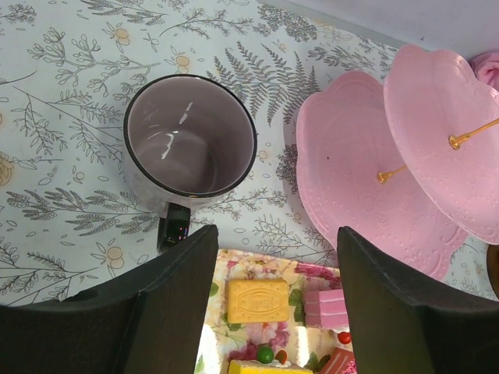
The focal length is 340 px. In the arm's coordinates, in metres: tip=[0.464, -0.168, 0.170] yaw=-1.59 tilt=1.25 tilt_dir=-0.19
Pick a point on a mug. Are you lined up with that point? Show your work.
Mug: pixel (188, 124)
Spot straight below the gripper: (193, 267)
Error right in the picture: about -0.021 m
Error up in the picture: about 0.118 m
Picture right, in the arm's axes = (cos(yaw), sin(yaw)) = (cos(-1.59), sin(-1.59)) = (-0.019, -1.000)
Picture up, in the arm's axes = (-sin(yaw), cos(yaw)) = (1.000, -0.019)
Move = error right * picture right + error up * picture up = -0.021 * (-0.019, -1.000) + 0.118 * (1.000, -0.019) = (0.118, 0.019) m
Goal = tip + move = (0.464, -0.168) + (0.118, 0.019) = (0.582, -0.149) m
Length of the move = sqrt(0.118^2 + 0.019^2) = 0.120 m
Lined up (within 0.02 m)? 0.120 >= 0.02, so no
